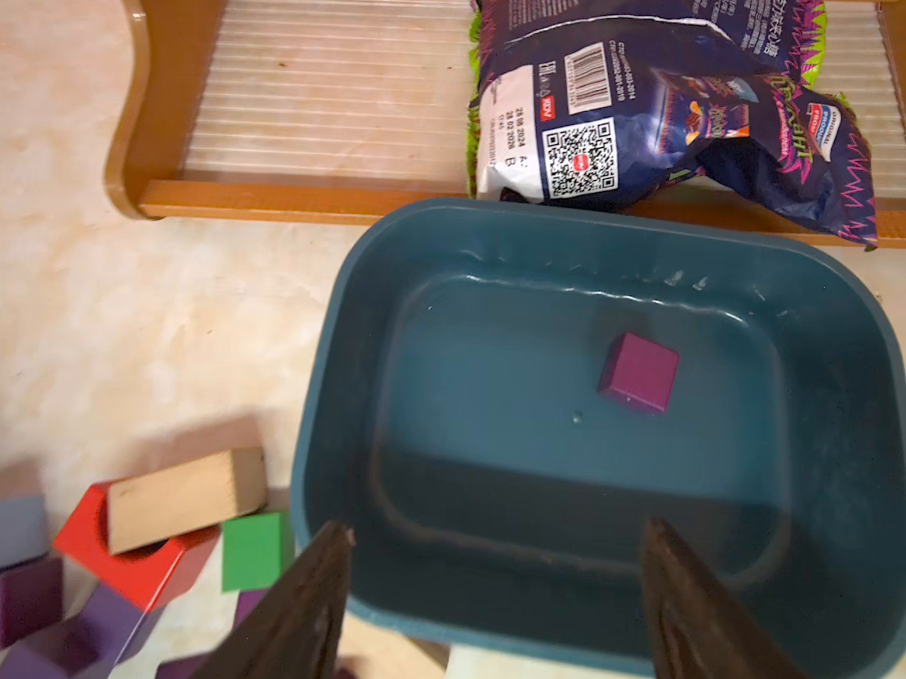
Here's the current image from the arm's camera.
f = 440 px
Is the purple brick at (639, 376) less than 21 cm away from the gripper tips or not? Return a boolean.
Answer:
true
What's the spacing between the jaw tips and the shallow teal plastic storage bin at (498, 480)? Answer in centimeters. A rough figure will do. Reply in plain English.
Answer:
The straight-line distance between the gripper tips and the shallow teal plastic storage bin is 14 cm.
